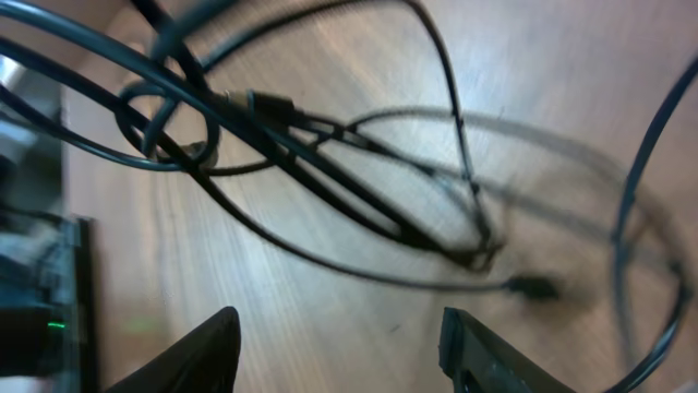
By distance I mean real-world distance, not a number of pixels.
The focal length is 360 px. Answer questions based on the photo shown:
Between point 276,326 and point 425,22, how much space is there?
0.786 ft

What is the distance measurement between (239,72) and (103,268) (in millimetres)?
264

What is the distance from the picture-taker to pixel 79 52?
650 millimetres

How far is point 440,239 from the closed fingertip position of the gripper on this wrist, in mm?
120

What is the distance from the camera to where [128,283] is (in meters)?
0.356

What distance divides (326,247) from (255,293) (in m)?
0.069

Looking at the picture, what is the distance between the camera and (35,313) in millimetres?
331

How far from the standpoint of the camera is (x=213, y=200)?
1.051ft

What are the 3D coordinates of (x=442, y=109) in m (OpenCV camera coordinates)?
(0.062, -0.055, 0.226)

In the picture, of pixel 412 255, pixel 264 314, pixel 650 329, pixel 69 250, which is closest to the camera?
pixel 650 329

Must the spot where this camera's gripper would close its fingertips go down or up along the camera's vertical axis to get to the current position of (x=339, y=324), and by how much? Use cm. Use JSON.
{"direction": "down", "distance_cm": 4.5}

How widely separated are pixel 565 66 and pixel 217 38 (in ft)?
1.177

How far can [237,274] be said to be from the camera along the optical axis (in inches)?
10.90

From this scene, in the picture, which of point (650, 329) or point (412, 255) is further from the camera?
point (412, 255)

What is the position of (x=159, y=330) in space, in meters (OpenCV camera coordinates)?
(-0.162, 0.118, 0.307)

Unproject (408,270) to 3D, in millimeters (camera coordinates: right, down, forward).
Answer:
(37, 43, 206)

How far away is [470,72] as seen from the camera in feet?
0.731

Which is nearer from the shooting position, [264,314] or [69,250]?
[264,314]

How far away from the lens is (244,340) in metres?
0.254

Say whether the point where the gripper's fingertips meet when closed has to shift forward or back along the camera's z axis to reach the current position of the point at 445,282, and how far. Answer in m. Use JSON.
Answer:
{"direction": "forward", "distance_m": 0.098}

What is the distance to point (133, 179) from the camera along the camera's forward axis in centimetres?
41.2

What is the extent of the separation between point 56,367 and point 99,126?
0.339m

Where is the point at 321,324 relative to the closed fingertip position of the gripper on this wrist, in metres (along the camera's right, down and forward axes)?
(-0.015, 0.047, 0.130)

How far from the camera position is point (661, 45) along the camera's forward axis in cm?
17.3

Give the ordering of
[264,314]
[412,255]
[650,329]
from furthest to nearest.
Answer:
[264,314]
[412,255]
[650,329]

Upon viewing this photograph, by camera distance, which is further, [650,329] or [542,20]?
[542,20]

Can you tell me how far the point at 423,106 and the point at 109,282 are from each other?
0.368 m
